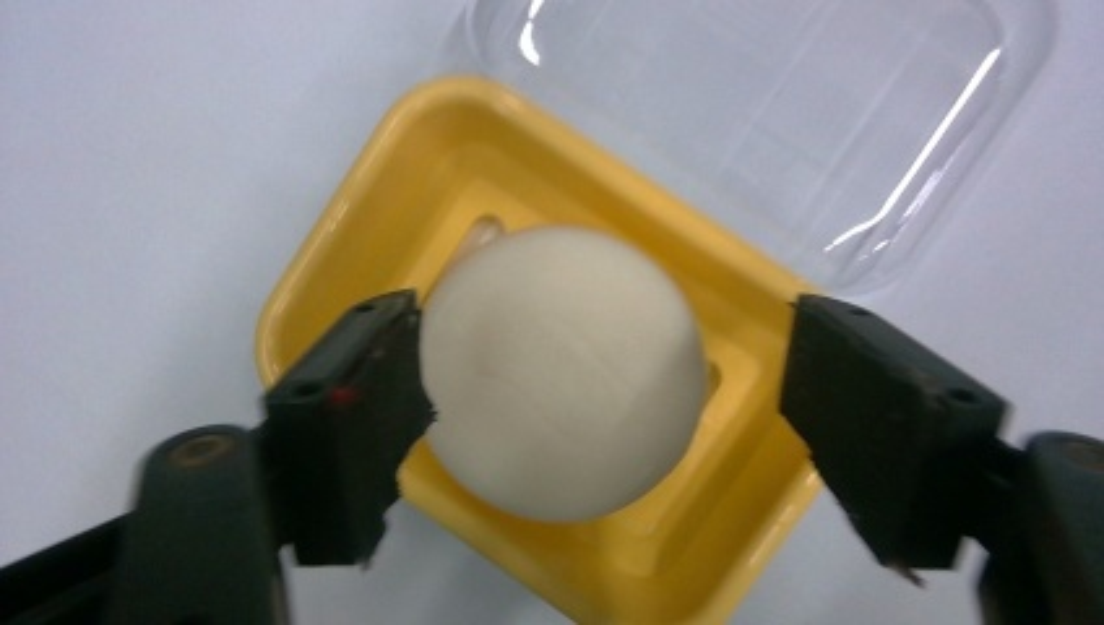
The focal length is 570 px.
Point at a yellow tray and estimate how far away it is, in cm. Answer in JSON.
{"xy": [469, 165], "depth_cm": 16.2}
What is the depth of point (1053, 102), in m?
0.155
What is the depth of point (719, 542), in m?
0.140
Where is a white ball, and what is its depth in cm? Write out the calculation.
Position in the image: (566, 360)
Edge pixels: (550, 227), (577, 520)
Span in pixels = sqrt((577 - 550)^2 + (520 - 227)^2) = 294 px
Actual span: about 6.5 cm
Depth = focal length * actual span / span in pixels = 570 * 6.5 / 294 = 12.6 cm
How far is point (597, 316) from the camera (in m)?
0.121
